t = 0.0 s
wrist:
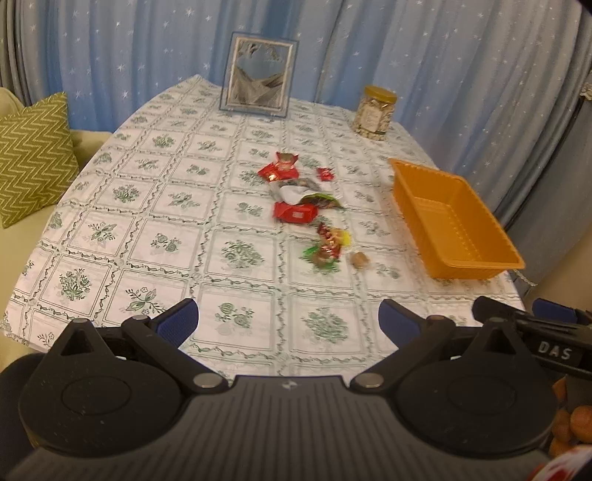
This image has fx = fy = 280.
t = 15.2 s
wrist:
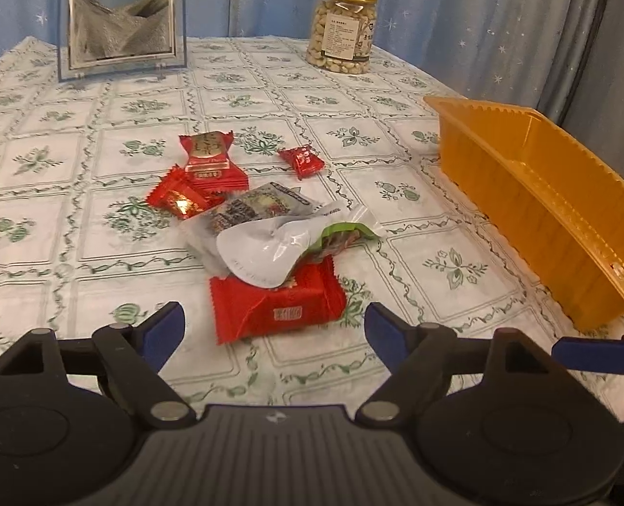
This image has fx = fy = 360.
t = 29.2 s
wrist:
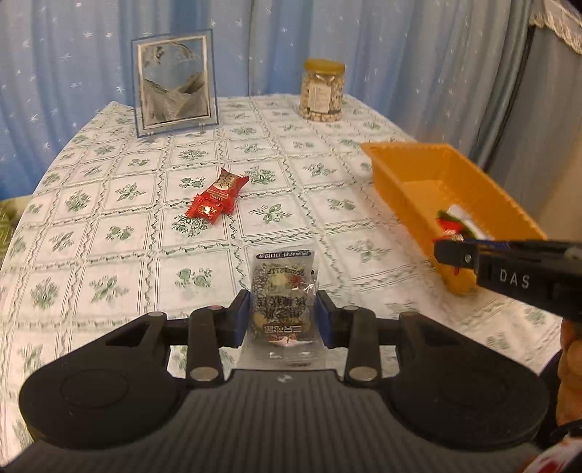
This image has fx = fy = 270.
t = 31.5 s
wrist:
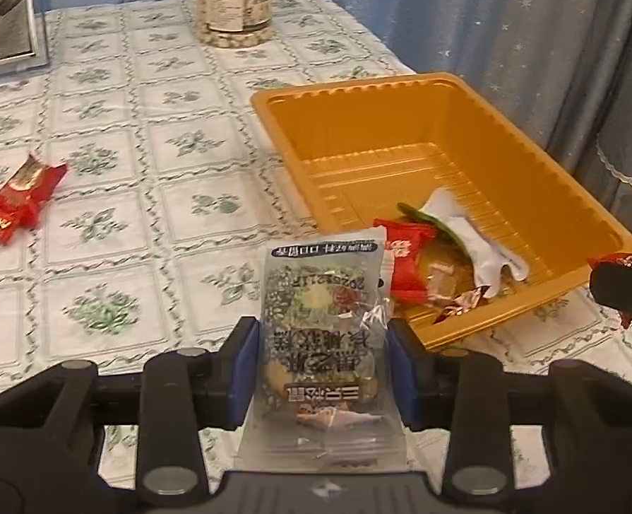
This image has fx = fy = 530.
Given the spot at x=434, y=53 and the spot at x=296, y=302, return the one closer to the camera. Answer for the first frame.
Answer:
the spot at x=296, y=302
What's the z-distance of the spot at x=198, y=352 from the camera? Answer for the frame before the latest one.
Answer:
7.0 centimetres
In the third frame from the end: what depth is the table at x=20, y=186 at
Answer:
21.2 centimetres
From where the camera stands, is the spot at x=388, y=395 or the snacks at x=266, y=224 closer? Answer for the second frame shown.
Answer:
the spot at x=388, y=395
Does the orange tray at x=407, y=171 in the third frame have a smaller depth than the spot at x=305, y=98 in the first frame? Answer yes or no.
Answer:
yes
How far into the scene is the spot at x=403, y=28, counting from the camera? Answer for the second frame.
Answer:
80.2 centimetres
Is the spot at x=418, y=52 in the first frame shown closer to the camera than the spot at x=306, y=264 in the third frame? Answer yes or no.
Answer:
no
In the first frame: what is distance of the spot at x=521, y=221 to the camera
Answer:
104.6 centimetres
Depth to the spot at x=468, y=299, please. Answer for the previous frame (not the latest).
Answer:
26.2 centimetres
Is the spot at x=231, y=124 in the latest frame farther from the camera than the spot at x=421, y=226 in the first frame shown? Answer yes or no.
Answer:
yes
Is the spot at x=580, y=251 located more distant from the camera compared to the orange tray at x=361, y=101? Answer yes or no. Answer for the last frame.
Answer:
no
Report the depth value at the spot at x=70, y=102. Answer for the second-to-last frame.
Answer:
57.8 centimetres
